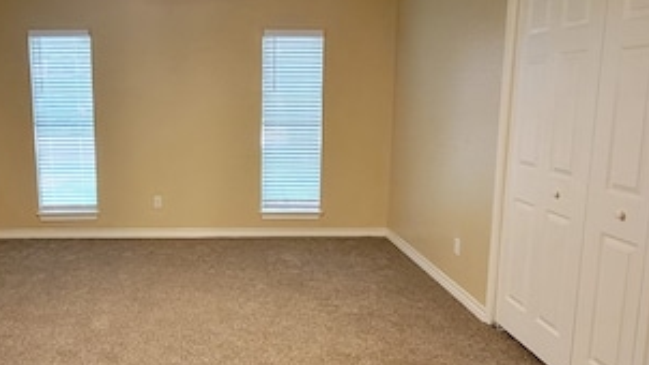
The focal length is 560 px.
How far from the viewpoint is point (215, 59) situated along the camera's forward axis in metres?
5.16

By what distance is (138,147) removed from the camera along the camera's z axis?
5.17 metres

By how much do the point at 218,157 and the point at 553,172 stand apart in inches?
126

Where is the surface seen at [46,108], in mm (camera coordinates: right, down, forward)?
(-2653, -705, 4986)

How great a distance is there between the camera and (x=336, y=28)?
5.32 metres

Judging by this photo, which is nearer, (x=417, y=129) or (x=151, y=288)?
(x=151, y=288)

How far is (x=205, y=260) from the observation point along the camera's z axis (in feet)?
15.1

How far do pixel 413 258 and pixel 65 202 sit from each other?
331 cm

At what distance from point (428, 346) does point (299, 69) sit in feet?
9.89

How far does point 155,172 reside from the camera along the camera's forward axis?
5238mm

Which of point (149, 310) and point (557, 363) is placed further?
point (149, 310)

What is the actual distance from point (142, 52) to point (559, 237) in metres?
3.83

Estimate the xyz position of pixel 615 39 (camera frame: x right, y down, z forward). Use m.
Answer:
(1.17, -0.59, 2.52)

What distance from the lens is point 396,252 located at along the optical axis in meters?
5.14

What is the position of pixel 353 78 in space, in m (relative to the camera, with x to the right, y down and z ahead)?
(0.24, -0.99, 5.43)

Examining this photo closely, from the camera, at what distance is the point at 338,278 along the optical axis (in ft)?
14.2

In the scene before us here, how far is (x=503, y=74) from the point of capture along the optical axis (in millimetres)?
3401

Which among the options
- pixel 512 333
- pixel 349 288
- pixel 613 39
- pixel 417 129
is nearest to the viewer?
pixel 613 39

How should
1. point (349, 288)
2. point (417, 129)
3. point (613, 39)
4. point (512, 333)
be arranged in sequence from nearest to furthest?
point (613, 39) → point (512, 333) → point (349, 288) → point (417, 129)

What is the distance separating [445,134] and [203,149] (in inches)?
89.5

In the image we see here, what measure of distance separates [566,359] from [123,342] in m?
2.29

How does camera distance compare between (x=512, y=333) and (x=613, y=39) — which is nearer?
(x=613, y=39)

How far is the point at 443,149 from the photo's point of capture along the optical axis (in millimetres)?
4352
